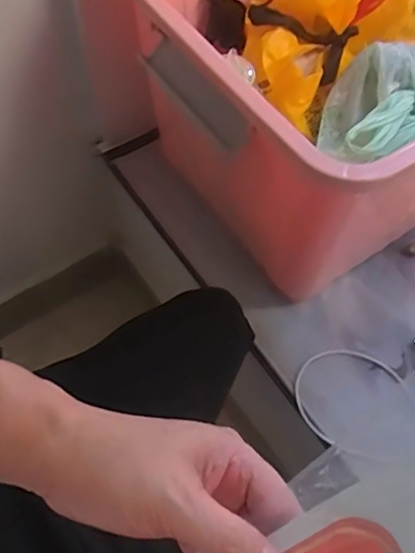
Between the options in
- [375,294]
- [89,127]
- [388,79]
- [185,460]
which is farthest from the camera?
[89,127]

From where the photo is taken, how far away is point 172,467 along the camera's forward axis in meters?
0.265

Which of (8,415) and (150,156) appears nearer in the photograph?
(8,415)

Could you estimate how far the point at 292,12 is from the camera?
26.70 inches

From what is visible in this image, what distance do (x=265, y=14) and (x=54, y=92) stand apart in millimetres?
284

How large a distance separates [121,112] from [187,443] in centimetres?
61.7

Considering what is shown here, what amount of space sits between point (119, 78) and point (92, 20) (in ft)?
0.318

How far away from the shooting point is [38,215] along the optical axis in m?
0.898

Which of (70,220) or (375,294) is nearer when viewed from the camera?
(375,294)

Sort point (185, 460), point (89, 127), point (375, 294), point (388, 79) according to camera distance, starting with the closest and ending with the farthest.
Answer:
point (185, 460)
point (388, 79)
point (375, 294)
point (89, 127)

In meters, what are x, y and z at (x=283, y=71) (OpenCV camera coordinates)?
(0.078, -0.209, 0.595)

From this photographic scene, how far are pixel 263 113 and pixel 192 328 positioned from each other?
23.8cm

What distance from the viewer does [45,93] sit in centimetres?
74.9

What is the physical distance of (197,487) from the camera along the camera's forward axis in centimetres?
26.5

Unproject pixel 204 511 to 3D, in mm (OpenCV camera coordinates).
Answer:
(-1, 105, 260)

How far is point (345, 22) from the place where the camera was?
2.171 feet

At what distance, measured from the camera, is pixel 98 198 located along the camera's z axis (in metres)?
0.915

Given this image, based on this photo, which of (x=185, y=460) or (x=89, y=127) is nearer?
(x=185, y=460)

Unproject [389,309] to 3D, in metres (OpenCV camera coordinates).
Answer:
(0.224, 0.040, 0.712)

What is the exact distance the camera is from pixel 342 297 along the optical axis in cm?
71.9

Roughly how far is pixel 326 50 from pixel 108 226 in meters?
0.453

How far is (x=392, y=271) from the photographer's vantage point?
0.741 metres

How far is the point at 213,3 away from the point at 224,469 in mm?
573
